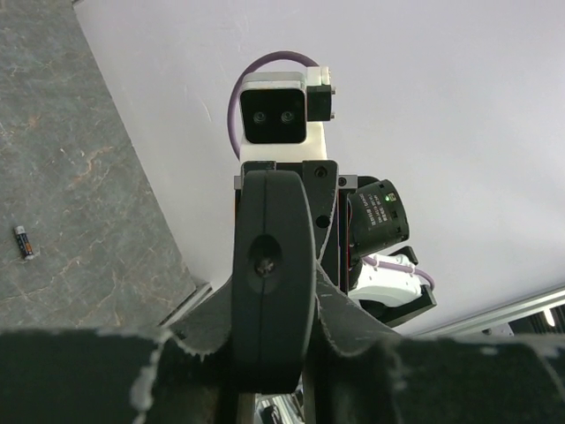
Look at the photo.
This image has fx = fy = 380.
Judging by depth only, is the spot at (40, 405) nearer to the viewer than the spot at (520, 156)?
yes
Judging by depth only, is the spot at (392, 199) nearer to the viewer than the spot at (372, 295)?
yes
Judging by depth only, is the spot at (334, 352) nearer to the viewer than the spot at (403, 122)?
yes
